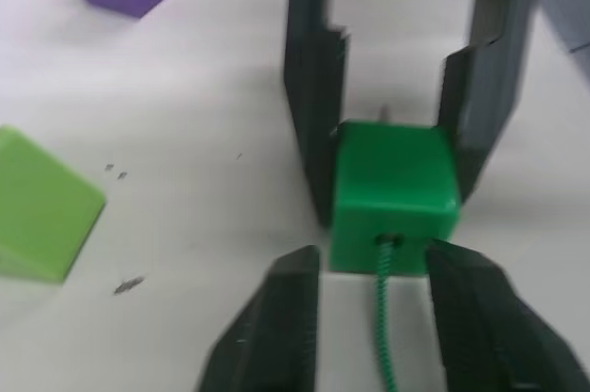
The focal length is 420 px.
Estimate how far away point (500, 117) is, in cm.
10.4
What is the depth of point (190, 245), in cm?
11.8
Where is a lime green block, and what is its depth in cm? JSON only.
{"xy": [48, 209], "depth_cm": 10.7}
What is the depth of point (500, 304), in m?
0.07
